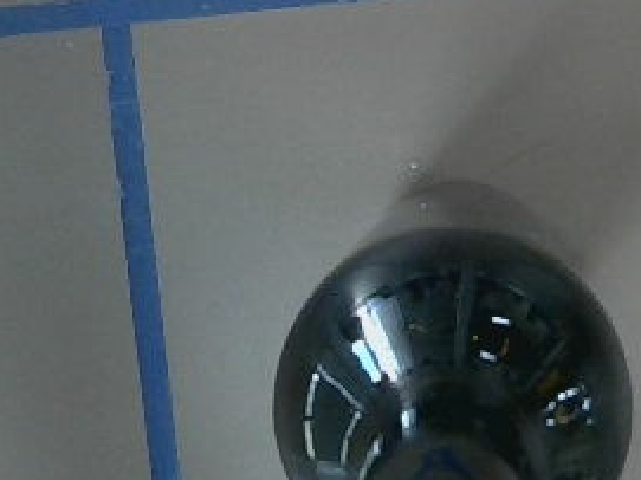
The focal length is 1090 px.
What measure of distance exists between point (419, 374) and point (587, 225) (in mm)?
177

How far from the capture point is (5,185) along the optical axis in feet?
1.267

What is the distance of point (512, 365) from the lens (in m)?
0.201

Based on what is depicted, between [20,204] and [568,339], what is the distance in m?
0.235

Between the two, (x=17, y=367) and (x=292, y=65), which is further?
(x=17, y=367)

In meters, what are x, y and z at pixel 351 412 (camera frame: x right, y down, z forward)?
(0.006, 0.032, 0.207)

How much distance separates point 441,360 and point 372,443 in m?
0.019

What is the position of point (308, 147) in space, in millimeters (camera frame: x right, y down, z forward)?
(-4, -31, 369)

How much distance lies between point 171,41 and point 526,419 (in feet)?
0.719

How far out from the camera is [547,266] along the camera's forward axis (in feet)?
0.710

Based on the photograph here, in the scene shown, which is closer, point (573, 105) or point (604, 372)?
point (604, 372)

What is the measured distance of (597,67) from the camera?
1.149 feet

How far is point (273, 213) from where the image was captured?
374mm

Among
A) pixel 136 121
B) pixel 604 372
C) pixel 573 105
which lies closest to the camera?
pixel 604 372

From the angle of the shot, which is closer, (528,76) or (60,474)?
(528,76)

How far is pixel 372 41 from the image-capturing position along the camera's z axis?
360 mm

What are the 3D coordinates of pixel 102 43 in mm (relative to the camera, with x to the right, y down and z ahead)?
(-73, -66, 374)

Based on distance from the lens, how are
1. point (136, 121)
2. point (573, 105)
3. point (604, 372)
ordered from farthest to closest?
point (136, 121) > point (573, 105) > point (604, 372)

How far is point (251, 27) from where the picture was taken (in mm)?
366

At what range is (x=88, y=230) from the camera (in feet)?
1.260

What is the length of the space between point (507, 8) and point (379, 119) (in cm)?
5.6

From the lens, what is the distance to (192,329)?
0.384 m

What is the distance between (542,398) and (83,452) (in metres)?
0.234
